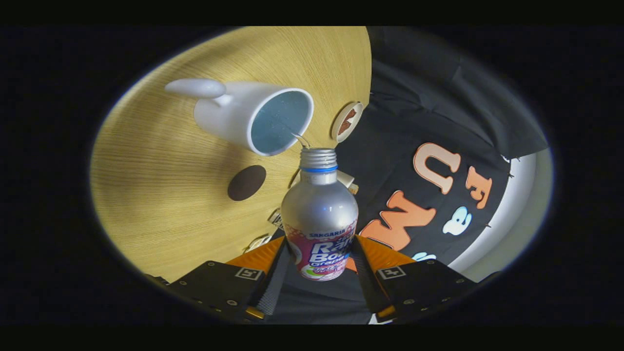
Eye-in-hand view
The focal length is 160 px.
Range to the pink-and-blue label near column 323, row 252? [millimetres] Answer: 116 mm.
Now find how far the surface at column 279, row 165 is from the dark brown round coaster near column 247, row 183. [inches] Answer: 4 in.
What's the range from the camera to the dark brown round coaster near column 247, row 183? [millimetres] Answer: 315 mm.
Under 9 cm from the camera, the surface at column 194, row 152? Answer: No.
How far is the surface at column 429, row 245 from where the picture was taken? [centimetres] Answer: 63 cm.
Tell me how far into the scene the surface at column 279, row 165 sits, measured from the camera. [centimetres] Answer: 39 cm.
